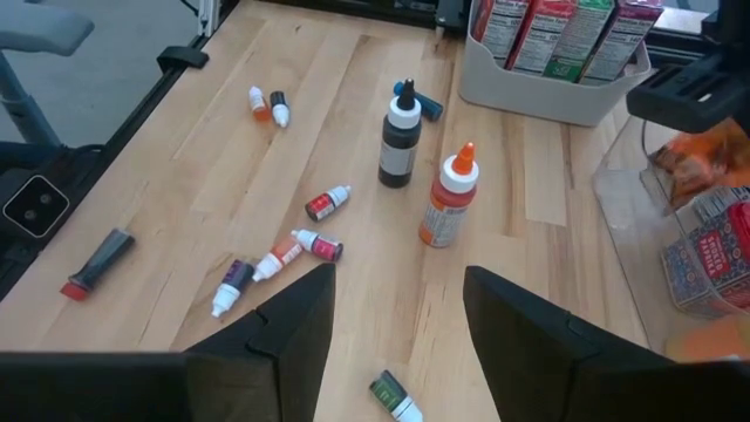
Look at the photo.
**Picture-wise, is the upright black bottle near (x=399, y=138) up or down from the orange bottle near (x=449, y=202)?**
up

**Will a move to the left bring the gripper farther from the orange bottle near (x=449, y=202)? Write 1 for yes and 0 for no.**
1

